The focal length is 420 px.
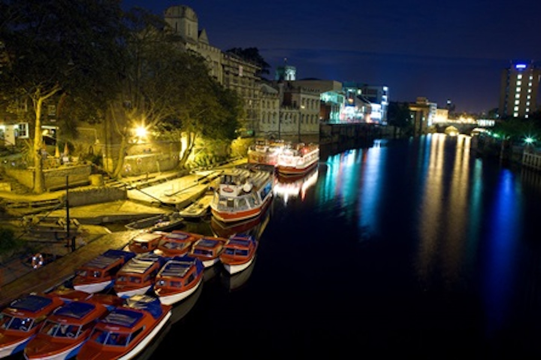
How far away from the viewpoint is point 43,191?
34.8 metres

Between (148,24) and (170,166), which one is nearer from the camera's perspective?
(148,24)

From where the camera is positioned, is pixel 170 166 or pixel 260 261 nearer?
pixel 260 261

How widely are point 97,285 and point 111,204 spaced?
15237 millimetres

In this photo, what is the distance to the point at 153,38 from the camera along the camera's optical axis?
137ft

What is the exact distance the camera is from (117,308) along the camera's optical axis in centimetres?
1856

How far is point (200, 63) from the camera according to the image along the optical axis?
48.8 meters

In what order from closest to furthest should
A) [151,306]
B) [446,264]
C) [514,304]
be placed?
[151,306] < [514,304] < [446,264]

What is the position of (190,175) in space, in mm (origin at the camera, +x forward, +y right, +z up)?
(50906, -9713, 591)

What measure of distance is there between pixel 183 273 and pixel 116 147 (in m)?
27.3

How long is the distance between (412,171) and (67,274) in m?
66.2

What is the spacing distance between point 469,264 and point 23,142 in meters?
41.6

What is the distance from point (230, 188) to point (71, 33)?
1703 centimetres

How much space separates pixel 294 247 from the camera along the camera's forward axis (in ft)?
109

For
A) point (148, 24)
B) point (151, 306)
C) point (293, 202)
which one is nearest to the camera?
point (151, 306)

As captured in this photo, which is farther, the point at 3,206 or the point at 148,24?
the point at 148,24

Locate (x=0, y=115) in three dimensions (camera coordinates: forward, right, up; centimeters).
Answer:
(3878, -2494, 596)

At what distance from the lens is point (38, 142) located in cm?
3381

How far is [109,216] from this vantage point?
32.1 meters

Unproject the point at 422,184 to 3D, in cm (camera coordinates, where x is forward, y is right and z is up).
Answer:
(6331, 2294, -62)

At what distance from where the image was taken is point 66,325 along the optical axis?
56.1 feet

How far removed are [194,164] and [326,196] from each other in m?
18.6

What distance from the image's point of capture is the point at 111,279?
21.9 m
